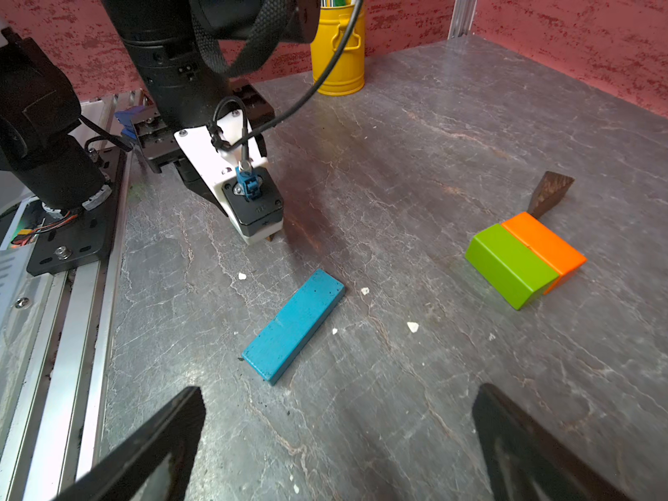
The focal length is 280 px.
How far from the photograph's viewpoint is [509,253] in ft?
0.753

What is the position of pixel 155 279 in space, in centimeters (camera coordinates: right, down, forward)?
(-17.1, 2.6, 27.0)

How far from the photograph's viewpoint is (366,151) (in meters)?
0.375

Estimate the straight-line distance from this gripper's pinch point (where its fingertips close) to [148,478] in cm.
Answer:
5.3

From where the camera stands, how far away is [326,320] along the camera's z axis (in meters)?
0.235

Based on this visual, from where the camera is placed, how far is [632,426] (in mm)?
180

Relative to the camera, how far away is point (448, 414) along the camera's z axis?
0.626 ft

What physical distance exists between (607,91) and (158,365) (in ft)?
2.355

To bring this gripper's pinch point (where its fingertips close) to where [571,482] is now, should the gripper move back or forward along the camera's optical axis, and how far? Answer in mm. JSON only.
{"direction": "back", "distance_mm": 34}

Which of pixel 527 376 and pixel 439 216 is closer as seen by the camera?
pixel 527 376

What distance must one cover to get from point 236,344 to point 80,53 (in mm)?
582

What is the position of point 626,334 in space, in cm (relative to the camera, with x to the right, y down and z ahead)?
(22.3, 6.0, 21.5)

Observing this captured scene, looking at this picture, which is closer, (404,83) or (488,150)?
(488,150)

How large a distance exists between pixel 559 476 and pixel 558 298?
0.725 feet

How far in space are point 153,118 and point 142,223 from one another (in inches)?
5.32

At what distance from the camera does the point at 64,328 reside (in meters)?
0.243

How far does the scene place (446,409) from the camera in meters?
0.192

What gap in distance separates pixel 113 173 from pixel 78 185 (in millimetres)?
70

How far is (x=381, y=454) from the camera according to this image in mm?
180

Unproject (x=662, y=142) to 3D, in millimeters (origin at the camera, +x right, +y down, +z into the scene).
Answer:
(416, -126, 351)

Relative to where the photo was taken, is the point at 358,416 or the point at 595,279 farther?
the point at 595,279

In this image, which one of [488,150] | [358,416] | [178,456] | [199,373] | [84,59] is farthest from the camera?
[84,59]

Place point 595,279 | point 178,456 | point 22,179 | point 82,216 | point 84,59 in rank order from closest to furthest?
point 178,456 → point 595,279 → point 22,179 → point 82,216 → point 84,59

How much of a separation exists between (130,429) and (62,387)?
0.070 metres

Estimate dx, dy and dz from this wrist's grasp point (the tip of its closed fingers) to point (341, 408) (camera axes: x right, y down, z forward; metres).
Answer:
(0.004, 0.053, 0.100)

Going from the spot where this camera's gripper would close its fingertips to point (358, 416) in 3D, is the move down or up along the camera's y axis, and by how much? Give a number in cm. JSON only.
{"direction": "down", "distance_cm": 5.6}

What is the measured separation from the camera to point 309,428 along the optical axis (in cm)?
19.0
